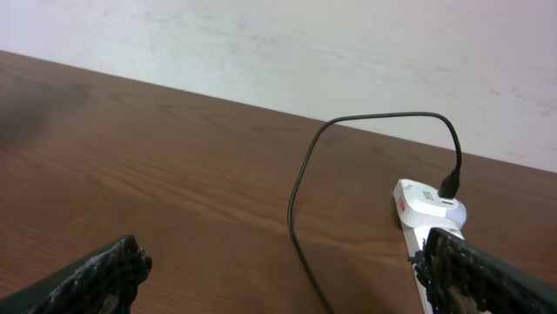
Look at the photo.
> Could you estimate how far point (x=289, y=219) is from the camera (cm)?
about 33.6cm
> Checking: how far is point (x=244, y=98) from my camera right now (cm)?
about 61.7cm
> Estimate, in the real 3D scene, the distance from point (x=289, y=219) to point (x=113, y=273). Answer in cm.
about 27.1cm
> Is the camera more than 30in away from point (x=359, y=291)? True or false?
false
